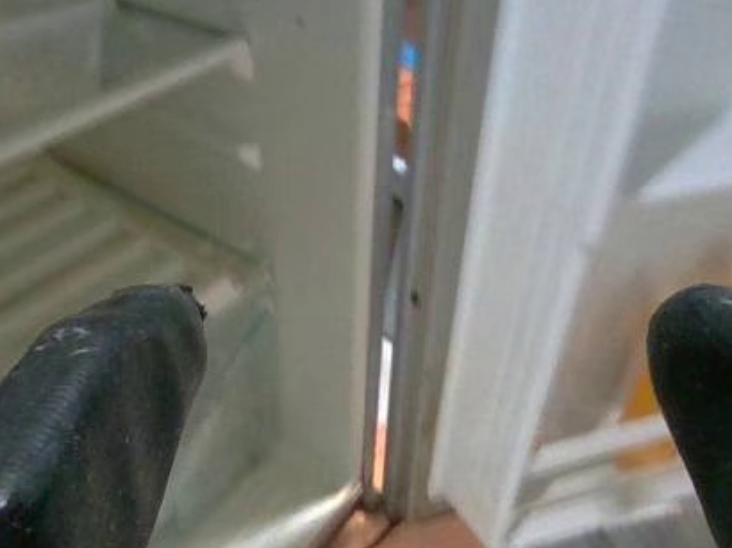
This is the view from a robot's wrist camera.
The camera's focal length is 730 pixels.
How much distance separates the camera from point (x=72, y=229)? -> approximately 22.0 inches
In this picture, how far from the camera is point (x=536, y=118)? -> approximately 13.7 inches
Can you tell how far point (x=693, y=411) is from the camera? -> approximately 3.5 inches
I'd like to know the distance between point (x=404, y=347) and point (x=536, y=118). -> approximately 8.8 inches
